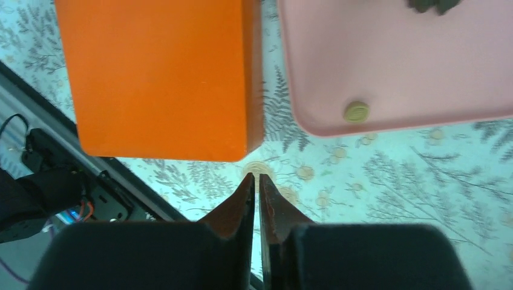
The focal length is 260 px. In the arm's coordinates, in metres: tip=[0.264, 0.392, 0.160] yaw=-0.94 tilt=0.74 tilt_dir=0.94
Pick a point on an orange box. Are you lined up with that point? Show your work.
Orange box: at (164, 55)
Going straight down, the gripper lands at: (295, 140)
Offset right in the image ≈ -0.110 m
Offset up in the image ≈ 0.087 m
Image right, in the arm's axes = (cos(yaw), sin(yaw)) = (cos(-0.94), sin(-0.94)) = (0.590, -0.808)
Image up, in the arm's axes = (-sin(yaw), cos(yaw)) = (0.808, 0.590)
Move = offset right · image right + offset up · image up = -0.110 · (0.590, -0.808) + 0.087 · (0.808, 0.590) = (0.005, 0.140) m
Goal = tip + move = (0.264, 0.392) + (0.005, 0.140) = (0.269, 0.532) m
Length of the move = √(0.005² + 0.140²) = 0.140 m
Lined up (within 0.02 m)? 0.140 ≥ 0.02, so no
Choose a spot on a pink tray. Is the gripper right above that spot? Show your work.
Pink tray: at (423, 64)
Going straight down, the gripper lands at: (295, 140)
Offset right in the image ≈ 0.120 m
Offset up in the image ≈ 0.077 m
Image right, in the arm's axes = (cos(yaw), sin(yaw)) = (cos(-0.94), sin(-0.94)) = (0.590, -0.808)
Image up, in the arm's axes = (-sin(yaw), cos(yaw)) = (0.808, 0.590)
Move = offset right · image right + offset up · image up = 0.120 · (0.590, -0.808) + 0.077 · (0.808, 0.590) = (0.133, -0.052) m
Goal = tip + move = (0.264, 0.392) + (0.133, -0.052) = (0.397, 0.340) m
Length of the move = √(0.133² + (-0.052)²) = 0.143 m
Lined up (within 0.02 m)? 0.143 ≥ 0.02, so no
